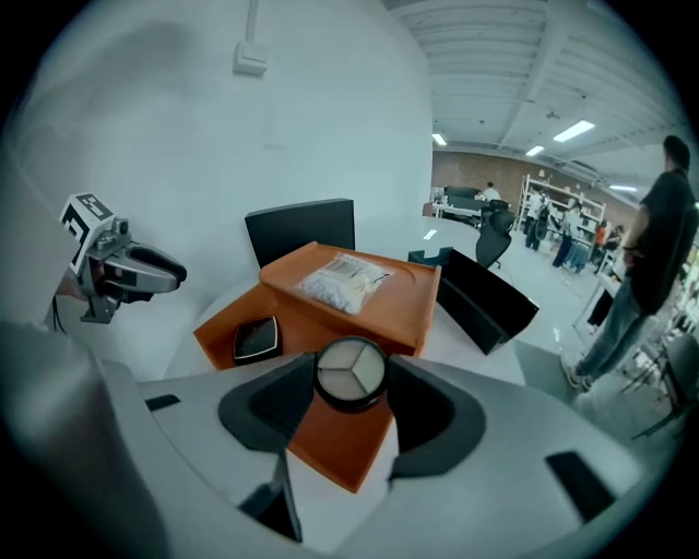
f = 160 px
**What's the camera's distance to the round compact at (350,368)?**
The round compact at (350,368) sits about 10.4 centimetres away.

**The point at (387,190) — depth?**
Estimated at 93.1 centimetres.

**What distance separates the point at (451,171) from the camera?**
It's 396.5 centimetres away.

**whether the point at (295,413) is farther from the viewer than the point at (475,198)
(yes/no)**
No

